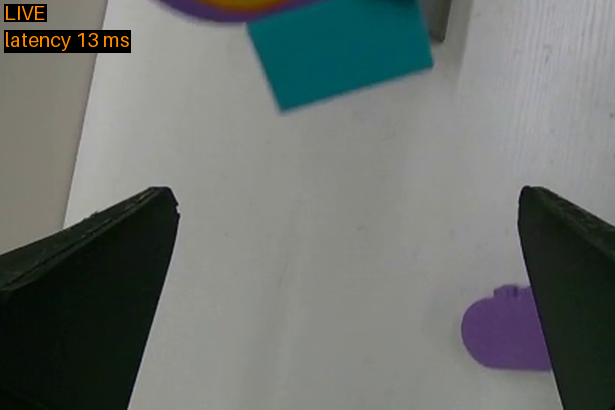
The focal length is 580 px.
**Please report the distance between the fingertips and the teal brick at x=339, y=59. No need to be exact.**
0.05 metres

